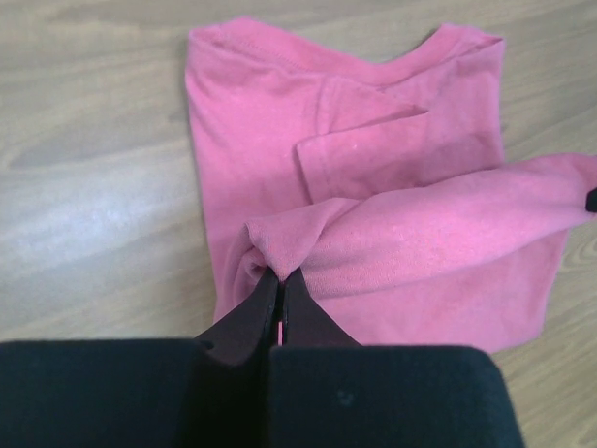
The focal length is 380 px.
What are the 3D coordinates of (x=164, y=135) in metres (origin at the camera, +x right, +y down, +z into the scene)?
(-0.087, -0.058, 0.247)

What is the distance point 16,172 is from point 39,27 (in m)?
0.087

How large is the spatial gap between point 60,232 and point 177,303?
0.084 metres

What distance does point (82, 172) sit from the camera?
0.767 ft

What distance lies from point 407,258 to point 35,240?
8.50 inches

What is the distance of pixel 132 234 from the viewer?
243 mm

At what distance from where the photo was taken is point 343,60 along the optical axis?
27.4 centimetres

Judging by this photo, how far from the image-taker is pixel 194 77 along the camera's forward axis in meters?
0.243

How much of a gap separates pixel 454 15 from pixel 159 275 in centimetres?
30.7

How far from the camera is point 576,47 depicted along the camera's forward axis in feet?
1.141

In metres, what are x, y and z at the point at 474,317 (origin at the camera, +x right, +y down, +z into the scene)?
(0.143, 0.076, 0.306)

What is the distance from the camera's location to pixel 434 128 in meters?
0.295

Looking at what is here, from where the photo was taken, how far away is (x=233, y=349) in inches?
2.80

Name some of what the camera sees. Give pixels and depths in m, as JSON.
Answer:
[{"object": "shirt", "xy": [393, 135], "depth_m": 0.284}]

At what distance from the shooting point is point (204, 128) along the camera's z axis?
0.248 meters

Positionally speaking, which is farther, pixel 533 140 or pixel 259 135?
pixel 533 140

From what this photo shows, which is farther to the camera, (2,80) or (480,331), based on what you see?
(480,331)

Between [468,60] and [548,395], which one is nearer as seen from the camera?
[468,60]
